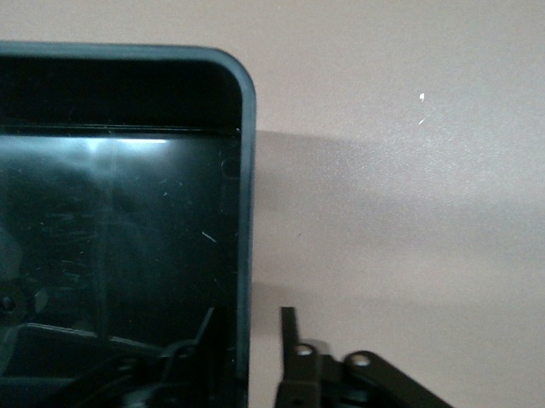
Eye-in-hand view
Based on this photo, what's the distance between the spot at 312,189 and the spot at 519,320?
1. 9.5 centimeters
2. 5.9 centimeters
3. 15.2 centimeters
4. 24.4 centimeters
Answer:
3
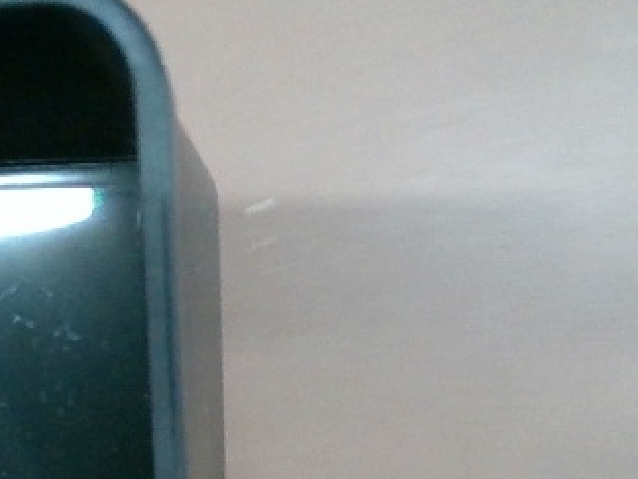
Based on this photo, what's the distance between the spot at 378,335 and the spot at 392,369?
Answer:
1.6 centimeters
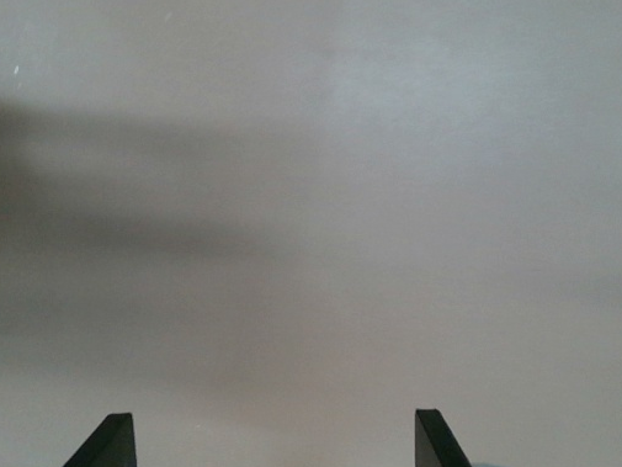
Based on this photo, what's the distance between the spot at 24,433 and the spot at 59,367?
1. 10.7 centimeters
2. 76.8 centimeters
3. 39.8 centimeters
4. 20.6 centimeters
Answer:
1
